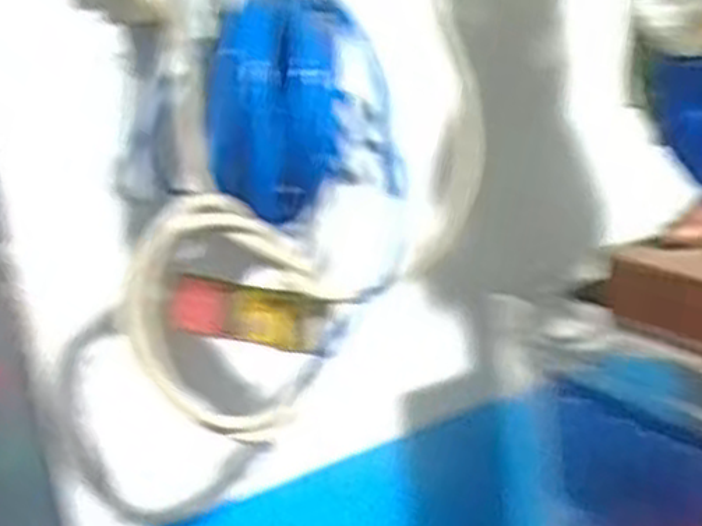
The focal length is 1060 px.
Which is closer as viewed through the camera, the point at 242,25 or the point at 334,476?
the point at 242,25

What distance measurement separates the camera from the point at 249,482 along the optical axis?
79.2cm

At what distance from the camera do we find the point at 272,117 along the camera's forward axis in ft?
1.95

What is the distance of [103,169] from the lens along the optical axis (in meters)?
0.69

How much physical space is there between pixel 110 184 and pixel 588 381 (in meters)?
0.33

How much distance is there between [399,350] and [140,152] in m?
0.27

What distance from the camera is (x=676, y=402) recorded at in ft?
1.90

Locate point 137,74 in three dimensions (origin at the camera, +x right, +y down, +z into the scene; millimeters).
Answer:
(-139, -122, 685)

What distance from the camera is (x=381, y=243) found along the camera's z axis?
0.81 m

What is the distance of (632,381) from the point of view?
603 millimetres

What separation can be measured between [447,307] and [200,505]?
0.796 feet

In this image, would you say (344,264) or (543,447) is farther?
(344,264)

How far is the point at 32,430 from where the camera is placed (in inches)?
26.72

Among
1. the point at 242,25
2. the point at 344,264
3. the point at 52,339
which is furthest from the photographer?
the point at 344,264

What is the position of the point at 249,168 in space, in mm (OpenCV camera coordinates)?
(-59, -55, 613)

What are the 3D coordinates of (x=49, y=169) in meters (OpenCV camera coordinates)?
(-0.188, -0.058, 0.659)

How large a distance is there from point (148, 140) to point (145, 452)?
0.22 metres

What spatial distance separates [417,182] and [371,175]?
176 mm

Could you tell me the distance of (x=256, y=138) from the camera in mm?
599

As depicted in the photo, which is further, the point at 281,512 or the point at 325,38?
the point at 281,512

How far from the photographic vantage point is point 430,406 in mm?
849

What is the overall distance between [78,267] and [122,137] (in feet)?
0.30

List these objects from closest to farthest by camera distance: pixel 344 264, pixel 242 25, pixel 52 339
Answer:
pixel 242 25 < pixel 52 339 < pixel 344 264
